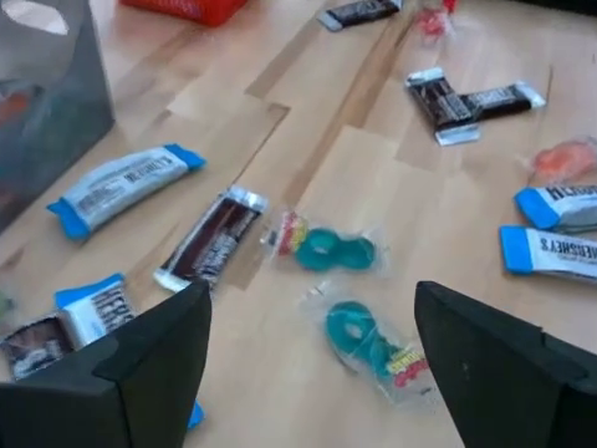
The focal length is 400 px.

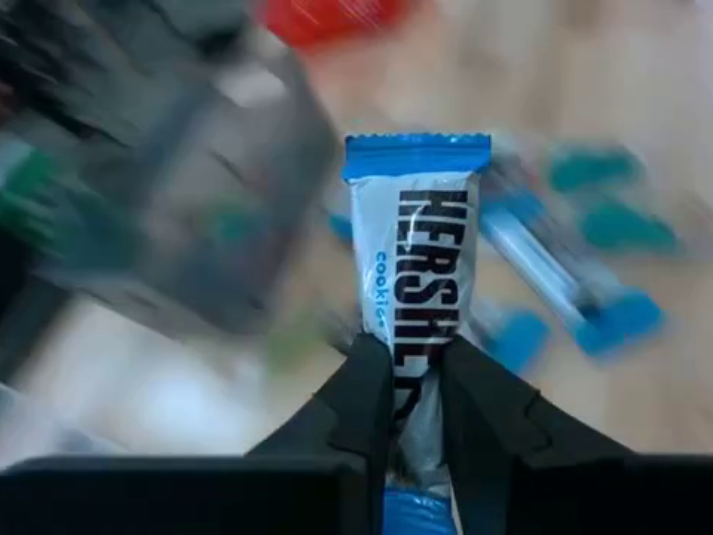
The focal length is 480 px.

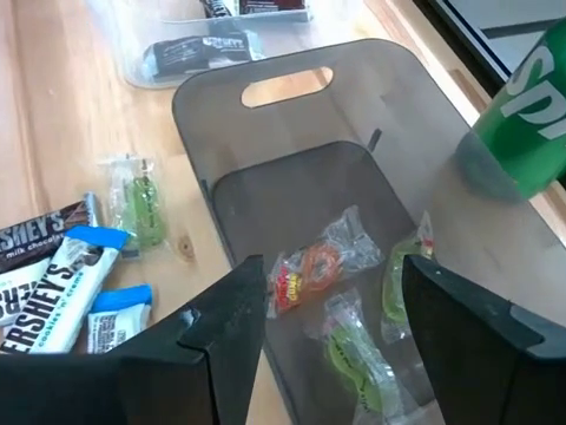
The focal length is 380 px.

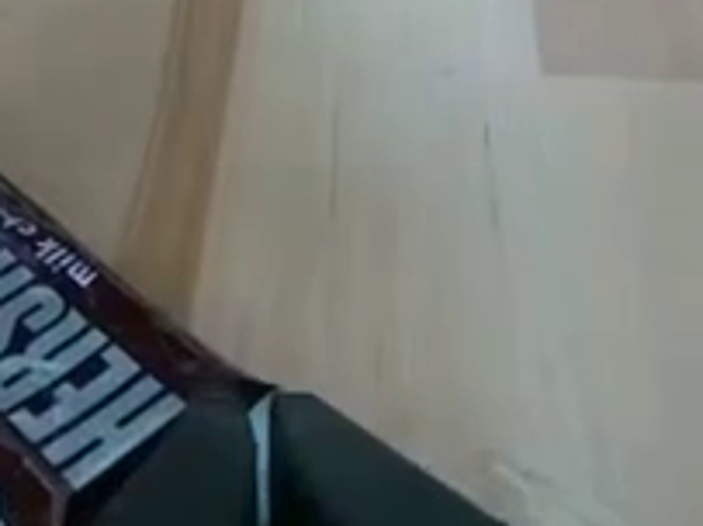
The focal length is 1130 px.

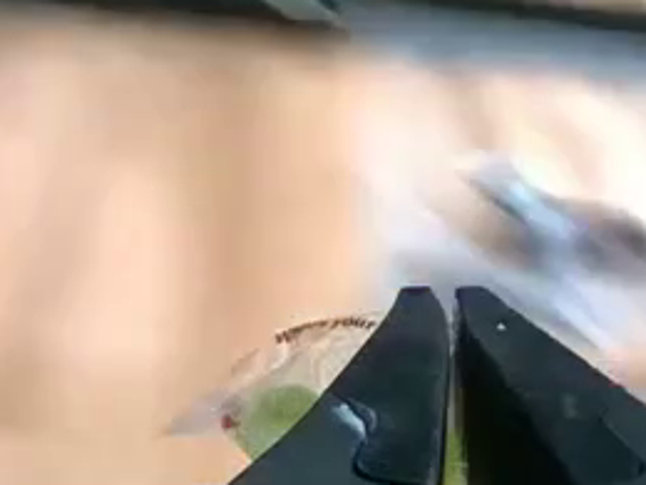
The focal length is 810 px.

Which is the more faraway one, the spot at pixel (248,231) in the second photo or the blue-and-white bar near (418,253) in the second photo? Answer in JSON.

{"value": "spot at pixel (248,231) in the second photo"}

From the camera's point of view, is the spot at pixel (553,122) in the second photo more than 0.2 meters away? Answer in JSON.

{"value": true}

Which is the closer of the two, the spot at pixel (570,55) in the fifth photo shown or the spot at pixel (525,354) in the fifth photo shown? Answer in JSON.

{"value": "spot at pixel (525,354) in the fifth photo shown"}

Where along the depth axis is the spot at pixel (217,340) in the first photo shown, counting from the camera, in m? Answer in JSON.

{"value_m": 0.198}

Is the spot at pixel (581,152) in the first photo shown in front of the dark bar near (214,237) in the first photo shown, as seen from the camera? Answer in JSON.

{"value": false}

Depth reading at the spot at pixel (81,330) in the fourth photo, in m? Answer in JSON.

{"value_m": 0.118}

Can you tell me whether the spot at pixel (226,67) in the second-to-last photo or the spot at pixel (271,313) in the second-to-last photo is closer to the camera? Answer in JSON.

{"value": "spot at pixel (271,313) in the second-to-last photo"}

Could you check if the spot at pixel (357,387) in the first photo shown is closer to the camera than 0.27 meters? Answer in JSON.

{"value": true}

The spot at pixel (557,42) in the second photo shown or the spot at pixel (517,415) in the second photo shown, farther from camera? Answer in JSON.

{"value": "spot at pixel (557,42) in the second photo shown"}

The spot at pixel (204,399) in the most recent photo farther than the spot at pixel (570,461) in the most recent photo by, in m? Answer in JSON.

{"value_m": 0.249}

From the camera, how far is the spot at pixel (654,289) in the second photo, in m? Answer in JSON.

{"value_m": 0.199}

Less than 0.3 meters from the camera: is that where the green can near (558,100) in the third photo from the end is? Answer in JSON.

{"value": true}

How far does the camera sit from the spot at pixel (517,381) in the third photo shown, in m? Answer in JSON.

{"value_m": 0.058}

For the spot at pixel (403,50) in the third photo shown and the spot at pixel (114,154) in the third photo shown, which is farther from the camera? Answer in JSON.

{"value": "spot at pixel (114,154) in the third photo shown"}

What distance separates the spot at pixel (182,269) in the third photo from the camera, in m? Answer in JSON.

{"value_m": 0.227}

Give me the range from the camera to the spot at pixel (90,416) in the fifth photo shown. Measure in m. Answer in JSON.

{"value_m": 0.300}

